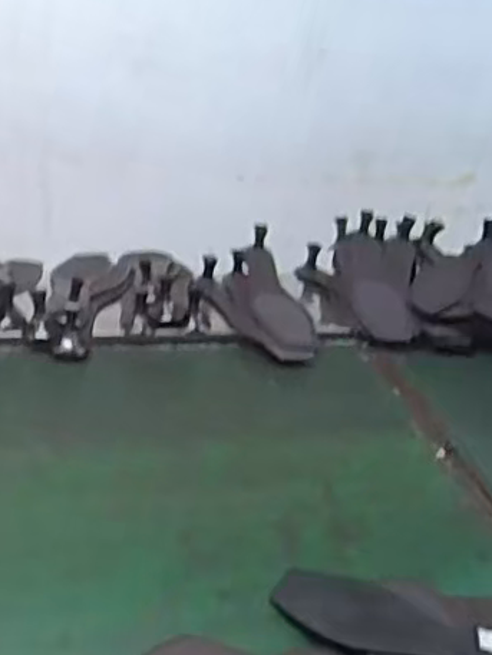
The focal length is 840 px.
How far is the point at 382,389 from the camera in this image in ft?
3.471

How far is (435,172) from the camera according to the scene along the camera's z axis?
2102 mm

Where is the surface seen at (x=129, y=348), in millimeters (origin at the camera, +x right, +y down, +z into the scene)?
(-154, 29, 1103)

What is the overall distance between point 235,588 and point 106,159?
52.17 inches

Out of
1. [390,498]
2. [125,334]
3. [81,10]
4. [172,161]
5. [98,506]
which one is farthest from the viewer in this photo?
[172,161]

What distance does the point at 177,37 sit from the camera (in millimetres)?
1821

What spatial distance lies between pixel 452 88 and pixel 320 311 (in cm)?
97.8

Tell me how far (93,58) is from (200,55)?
9.23 inches

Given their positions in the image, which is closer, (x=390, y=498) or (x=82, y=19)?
(x=390, y=498)

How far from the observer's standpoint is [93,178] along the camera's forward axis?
187.8cm

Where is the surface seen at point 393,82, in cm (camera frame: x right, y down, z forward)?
(34.9, -58.1, 201.8)

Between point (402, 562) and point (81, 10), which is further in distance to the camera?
point (81, 10)

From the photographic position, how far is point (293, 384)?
3.429 ft

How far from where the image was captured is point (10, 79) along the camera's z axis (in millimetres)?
1783

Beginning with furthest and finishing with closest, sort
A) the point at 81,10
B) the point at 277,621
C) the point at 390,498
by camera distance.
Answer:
the point at 81,10 → the point at 390,498 → the point at 277,621

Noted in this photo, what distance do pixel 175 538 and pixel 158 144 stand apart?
1287 mm

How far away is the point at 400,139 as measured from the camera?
2.066 meters

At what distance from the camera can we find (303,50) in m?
1.942

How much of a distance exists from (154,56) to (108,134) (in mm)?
193

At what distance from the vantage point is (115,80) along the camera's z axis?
1815 mm

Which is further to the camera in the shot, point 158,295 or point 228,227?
point 228,227

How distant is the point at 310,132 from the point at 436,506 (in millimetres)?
1321

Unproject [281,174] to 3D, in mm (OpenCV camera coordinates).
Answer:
(85, -368, 2028)
